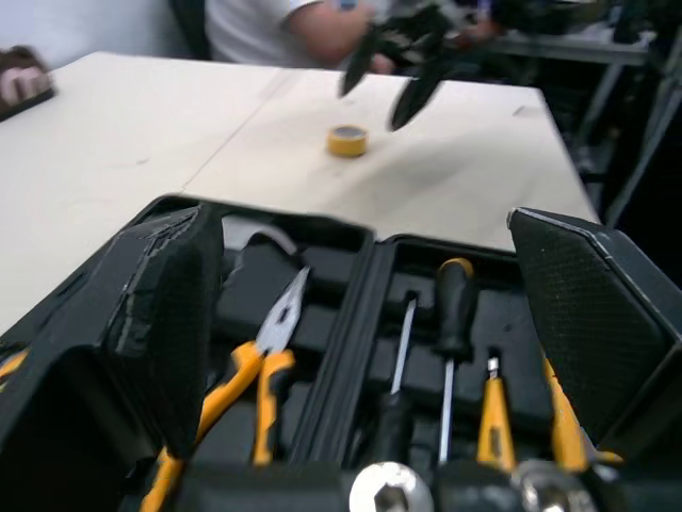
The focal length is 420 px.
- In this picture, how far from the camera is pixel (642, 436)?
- The estimated depth of pixel (642, 436) from the camera is 6.1 cm.
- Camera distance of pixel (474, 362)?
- The depth of pixel (474, 362) is 24.2 cm.
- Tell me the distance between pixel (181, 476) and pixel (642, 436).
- The vector from pixel (181, 476) to pixel (642, 436) has a length of 18.4 cm.
